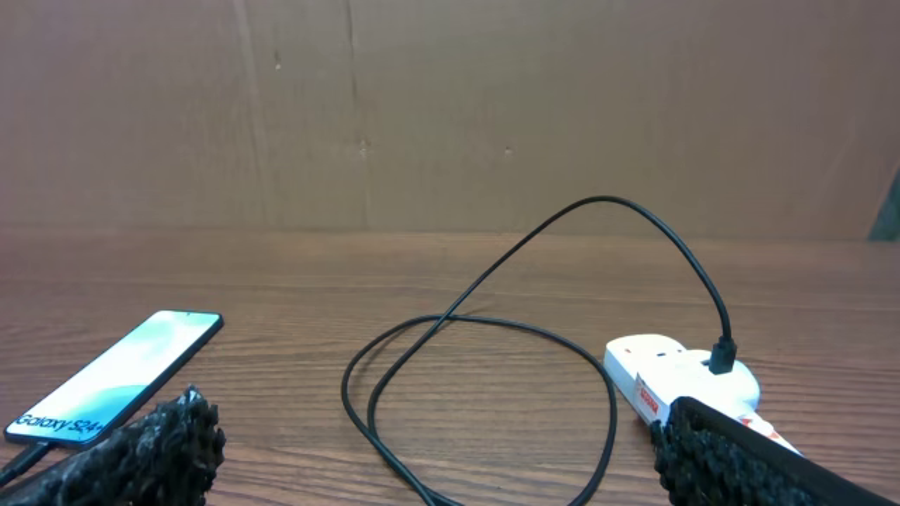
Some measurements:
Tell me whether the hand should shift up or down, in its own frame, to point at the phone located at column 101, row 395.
down
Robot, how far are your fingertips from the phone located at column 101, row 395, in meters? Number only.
0.375
